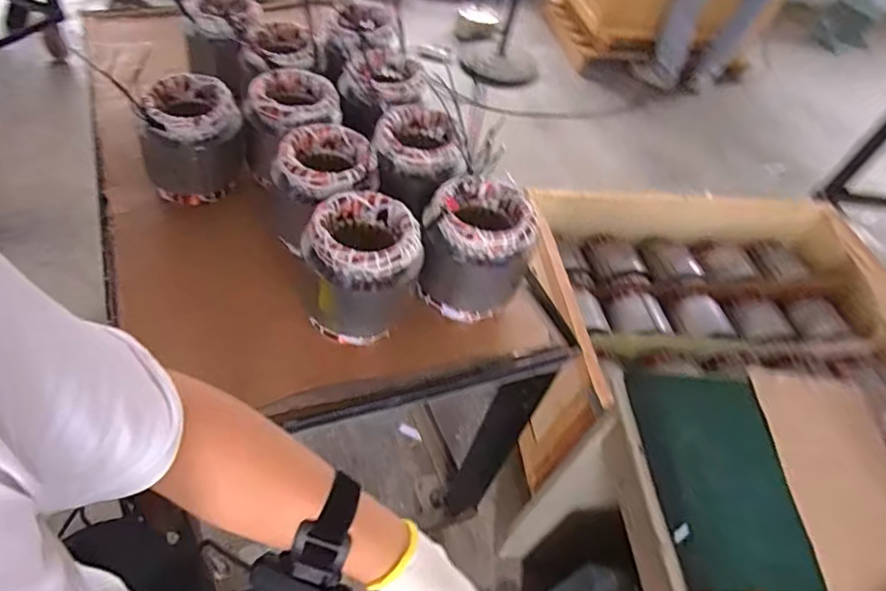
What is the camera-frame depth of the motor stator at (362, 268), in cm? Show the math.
Edges: (361, 190), (361, 345)
True size parallel to the image plane ≈ 20.3 cm
Size in pixels = 345 − 190 = 155 px
Focal length ≈ 580 px
Distance from the camera = focal length × true size ÷ size in pixels = 580 × 20.3 ÷ 155 = 76.0 cm
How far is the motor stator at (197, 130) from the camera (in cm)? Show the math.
Edges: (188, 72), (188, 205)
True size parallel to the image plane ≈ 21.2 cm
Size in pixels = 205 − 72 = 133 px
Distance from the camera = focal length × true size ÷ size in pixels = 580 × 21.2 ÷ 133 = 92.5 cm
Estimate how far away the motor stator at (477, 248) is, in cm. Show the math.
Edges: (471, 175), (471, 323)
True size parallel to the image plane ≈ 20.5 cm
Size in pixels = 323 − 175 = 148 px
Distance from the camera = focal length × true size ÷ size in pixels = 580 × 20.5 ÷ 148 = 80.3 cm
